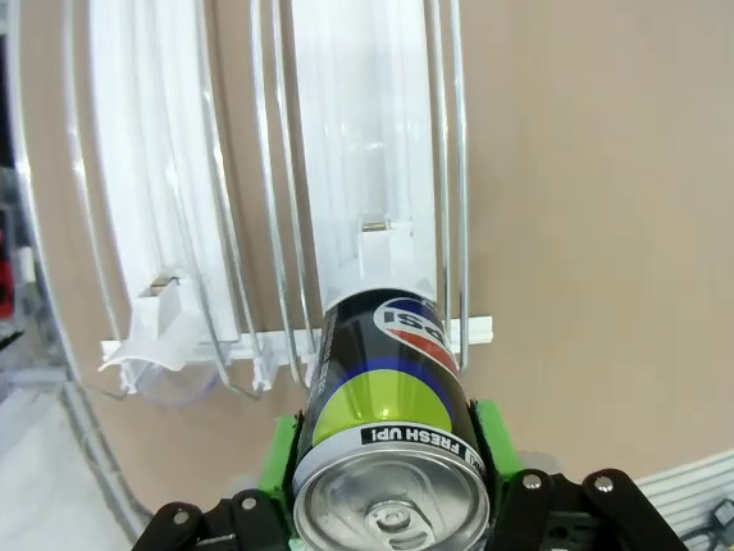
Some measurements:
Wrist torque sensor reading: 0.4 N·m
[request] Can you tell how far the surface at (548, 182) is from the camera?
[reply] 0.242 metres
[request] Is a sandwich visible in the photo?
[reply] No, there is no sandwich visible.
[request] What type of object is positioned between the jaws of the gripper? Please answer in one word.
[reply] Can
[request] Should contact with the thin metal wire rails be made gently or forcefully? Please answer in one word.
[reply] Gently
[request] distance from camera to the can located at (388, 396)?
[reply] 0.122 metres
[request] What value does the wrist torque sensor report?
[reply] 0.4 N·m
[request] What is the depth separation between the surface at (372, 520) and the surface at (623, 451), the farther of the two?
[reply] 0.201 metres
